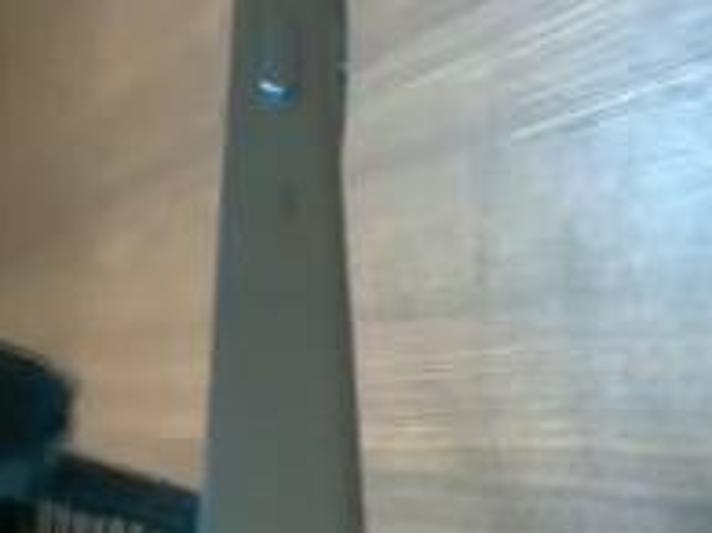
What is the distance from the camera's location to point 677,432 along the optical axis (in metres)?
0.311

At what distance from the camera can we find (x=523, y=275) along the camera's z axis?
1.182ft

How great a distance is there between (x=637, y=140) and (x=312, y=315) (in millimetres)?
258

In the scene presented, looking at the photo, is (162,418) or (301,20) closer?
(301,20)

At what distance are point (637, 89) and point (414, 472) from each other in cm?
14.7

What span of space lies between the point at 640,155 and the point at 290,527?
10.57 inches

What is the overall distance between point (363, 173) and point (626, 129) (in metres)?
0.122

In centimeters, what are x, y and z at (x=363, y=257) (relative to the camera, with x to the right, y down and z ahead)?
(0.2, -0.3, 42.7)

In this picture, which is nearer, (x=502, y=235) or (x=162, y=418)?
(x=502, y=235)

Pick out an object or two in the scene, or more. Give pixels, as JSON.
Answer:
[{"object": "phone", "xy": [286, 279]}]

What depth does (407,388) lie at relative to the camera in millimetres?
402

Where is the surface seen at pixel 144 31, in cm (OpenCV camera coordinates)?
(-10.6, -11.7, 58.4)

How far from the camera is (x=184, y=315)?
0.536 meters

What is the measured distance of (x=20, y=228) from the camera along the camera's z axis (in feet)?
2.365

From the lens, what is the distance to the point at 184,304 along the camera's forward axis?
0.537m

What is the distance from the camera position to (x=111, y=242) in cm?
60.6

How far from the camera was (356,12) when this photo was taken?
437mm
